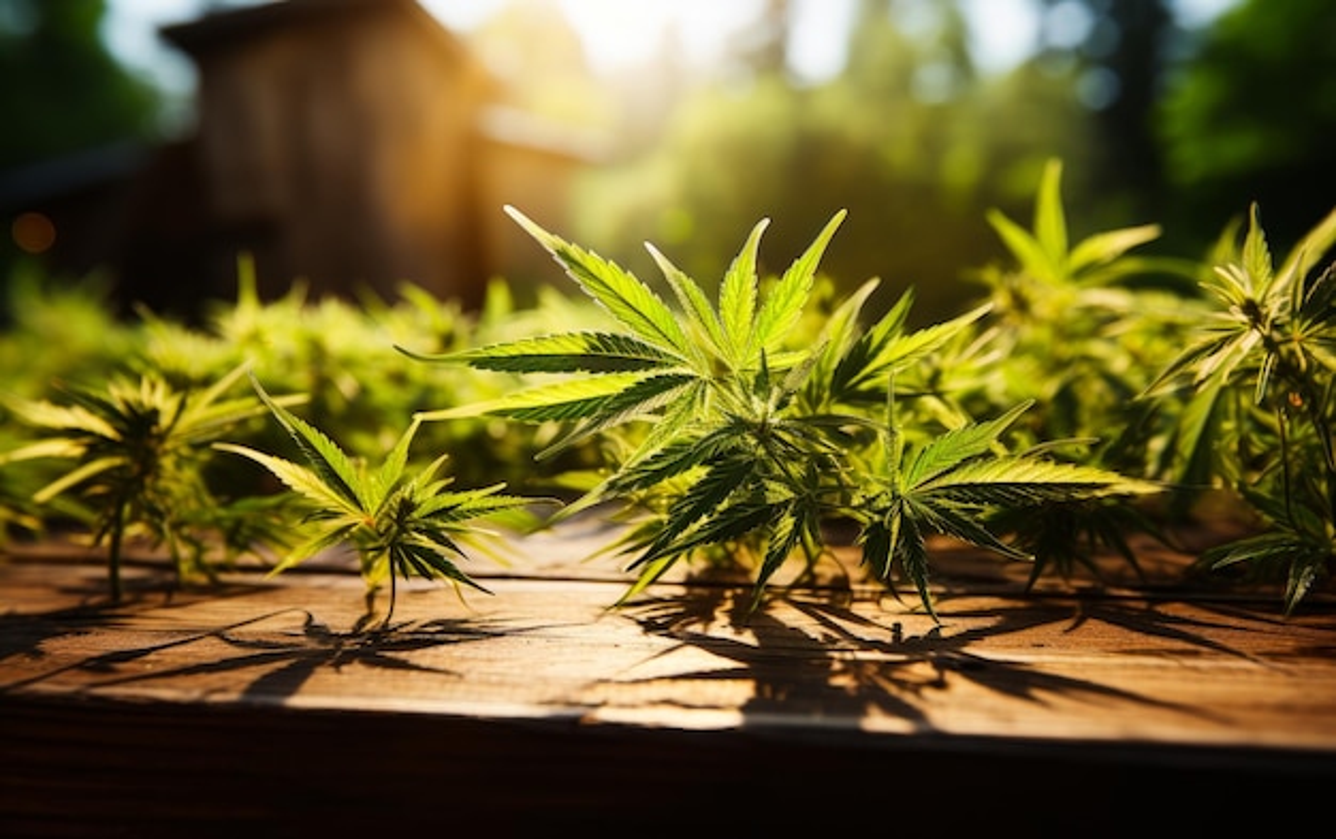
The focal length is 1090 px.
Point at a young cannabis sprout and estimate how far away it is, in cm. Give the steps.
Location: (762, 419)
Opposite edges: (410, 355), (1153, 489)
Size in the image = sqrt((1153 - 410)^2 + (489 - 355)^2) = 755 px
Actual size ≈ 22.7 cm
Depth = focal length * actual size / size in the image = 1090 * 22.7 / 755 = 32.8 cm
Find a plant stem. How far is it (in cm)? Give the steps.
Location: (116, 551)
Opposite edges: (114, 603), (118, 502)
Size in the image = sqrt((118 - 114)^2 + (603 - 502)^2) = 101 px
Actual size ≈ 3.7 cm
Depth = focal length * actual size / size in the image = 1090 * 3.7 / 101 = 39.9 cm
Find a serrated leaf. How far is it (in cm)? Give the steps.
Location: (613, 289)
Opposite edges: (506, 206), (688, 349)
Size in the image = sqrt((688 - 506)^2 + (349 - 206)^2) = 231 px
Actual size ≈ 6.7 cm
Depth = focal length * actual size / size in the image = 1090 * 6.7 / 231 = 31.6 cm
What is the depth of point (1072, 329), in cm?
52.7
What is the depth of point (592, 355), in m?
0.314
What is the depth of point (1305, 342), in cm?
35.3
